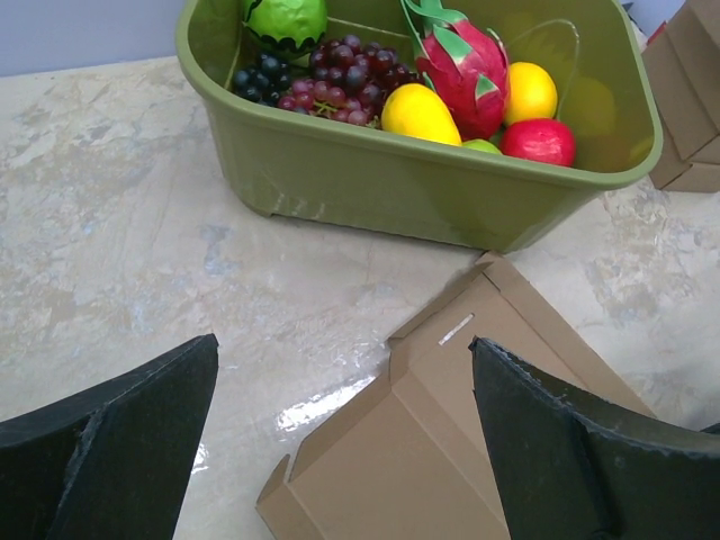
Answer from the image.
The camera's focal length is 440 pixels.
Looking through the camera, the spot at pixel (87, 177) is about 42 cm away.
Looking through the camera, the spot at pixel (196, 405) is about 13 cm away.
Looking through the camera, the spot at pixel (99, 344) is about 36 cm away.
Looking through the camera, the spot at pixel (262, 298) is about 40 cm away.
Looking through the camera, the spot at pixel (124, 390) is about 9 cm away.
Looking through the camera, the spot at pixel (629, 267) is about 50 cm away.
